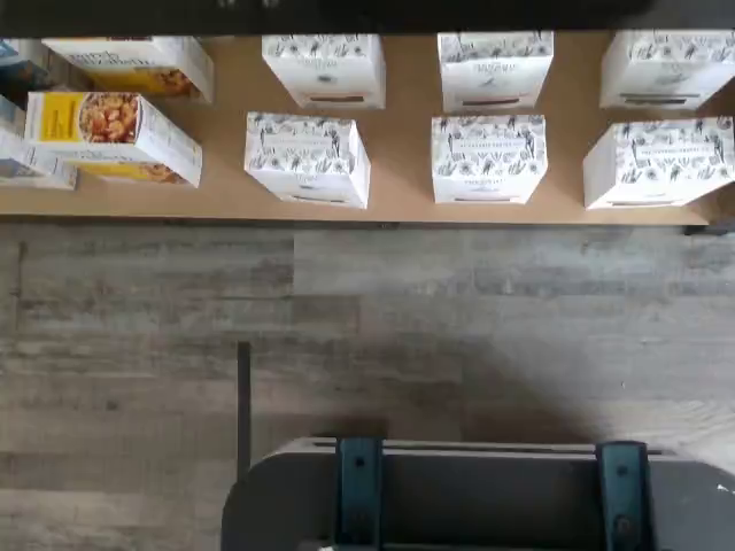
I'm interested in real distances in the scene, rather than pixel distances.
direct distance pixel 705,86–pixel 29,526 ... 1120 mm
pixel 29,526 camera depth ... 1052 mm
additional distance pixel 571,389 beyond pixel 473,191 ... 131 mm
